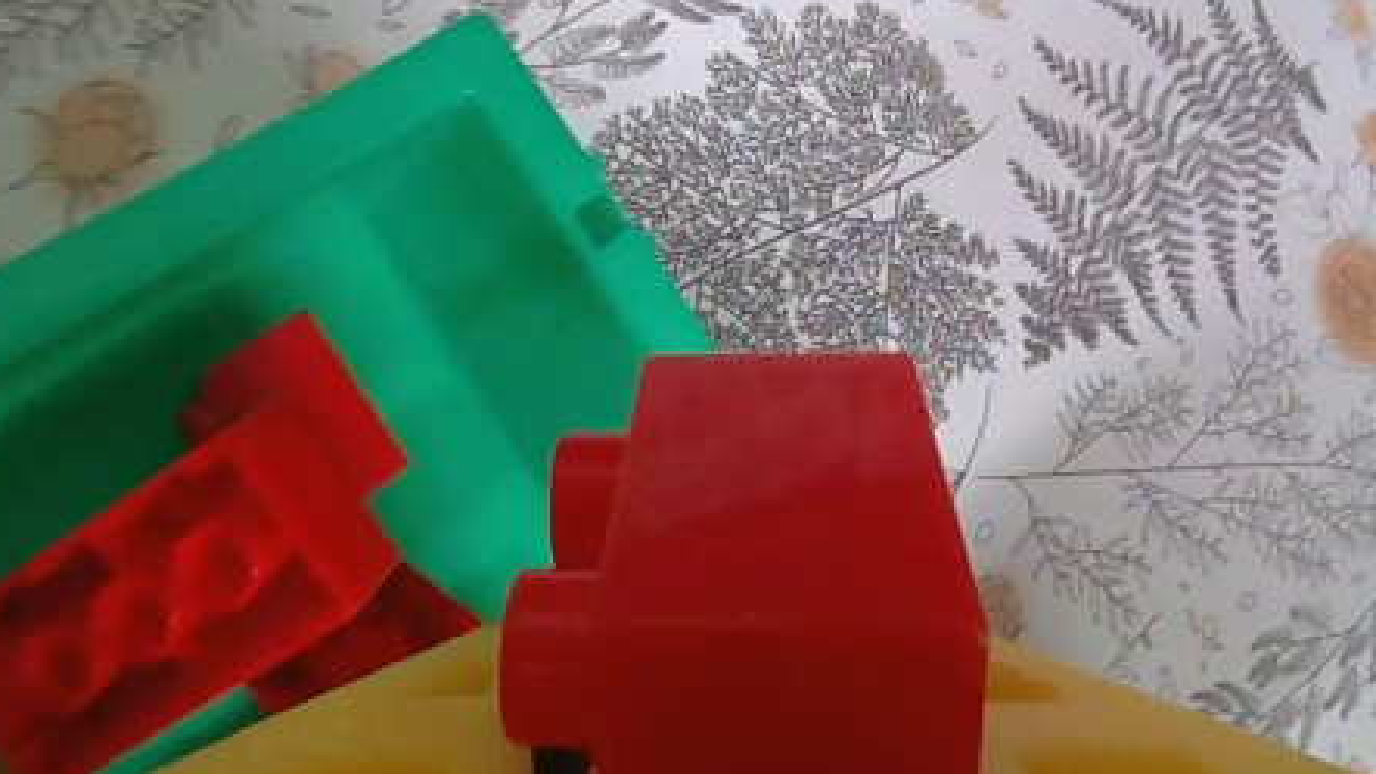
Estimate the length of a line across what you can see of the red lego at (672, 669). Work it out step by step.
True size ≈ 2.7 cm
Edges: (501, 669), (983, 669)
Size in pixels = 983 − 501 = 482 px
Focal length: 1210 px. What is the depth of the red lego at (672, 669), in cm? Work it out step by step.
Distance = focal length × true size ÷ size in pixels = 1210 × 2.7 ÷ 482 = 6.8 cm
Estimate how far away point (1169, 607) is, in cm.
31.5
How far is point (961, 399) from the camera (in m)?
0.297
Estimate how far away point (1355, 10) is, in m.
0.401
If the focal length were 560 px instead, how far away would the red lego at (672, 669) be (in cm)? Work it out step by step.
Distance = focal length × true size ÷ size in pixels = 560 × 2.7 ÷ 482 = 3.1 cm
